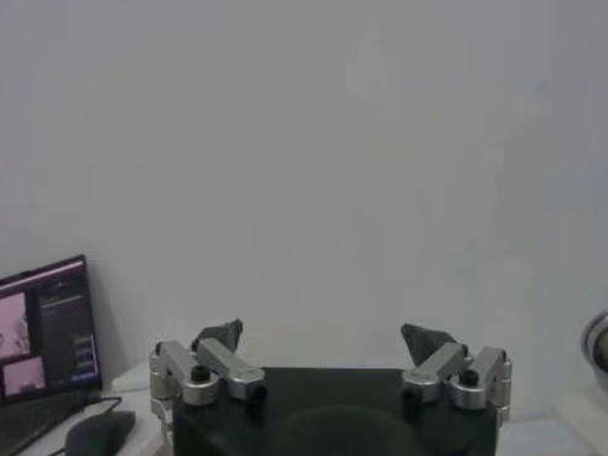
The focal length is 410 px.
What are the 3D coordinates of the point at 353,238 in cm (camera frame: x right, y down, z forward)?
(8.1, 1.7, 66.7)

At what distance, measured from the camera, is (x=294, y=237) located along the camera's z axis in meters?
0.690

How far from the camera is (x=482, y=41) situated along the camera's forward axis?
601mm

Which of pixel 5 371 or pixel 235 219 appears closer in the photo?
pixel 235 219

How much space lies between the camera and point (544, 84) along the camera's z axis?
23.04 inches

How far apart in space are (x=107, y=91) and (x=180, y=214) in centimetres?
27.3

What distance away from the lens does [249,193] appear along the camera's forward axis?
0.704m

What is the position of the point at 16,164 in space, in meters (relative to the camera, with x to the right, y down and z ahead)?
(-0.575, -0.127, 0.812)

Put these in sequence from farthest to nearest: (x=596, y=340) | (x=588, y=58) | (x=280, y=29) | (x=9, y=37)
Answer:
(x=9, y=37)
(x=280, y=29)
(x=588, y=58)
(x=596, y=340)

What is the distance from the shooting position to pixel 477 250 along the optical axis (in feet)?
2.046

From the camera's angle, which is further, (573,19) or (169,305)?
(169,305)

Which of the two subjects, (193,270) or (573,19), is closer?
(573,19)

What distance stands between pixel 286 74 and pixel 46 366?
2.260 ft

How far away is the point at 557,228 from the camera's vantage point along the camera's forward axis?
595 mm

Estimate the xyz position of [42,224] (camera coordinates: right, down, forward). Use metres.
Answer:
(-0.518, -0.006, 0.806)

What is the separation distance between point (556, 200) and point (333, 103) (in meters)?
0.368

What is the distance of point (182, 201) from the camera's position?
73.4 centimetres

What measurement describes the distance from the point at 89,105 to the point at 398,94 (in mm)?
568

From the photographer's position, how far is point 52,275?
0.775m

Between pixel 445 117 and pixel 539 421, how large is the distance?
0.481 metres

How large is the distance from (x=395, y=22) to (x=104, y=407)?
74.0 centimetres

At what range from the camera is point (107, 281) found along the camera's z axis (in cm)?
77.9

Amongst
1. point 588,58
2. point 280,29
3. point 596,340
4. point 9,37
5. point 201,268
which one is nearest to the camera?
point 596,340
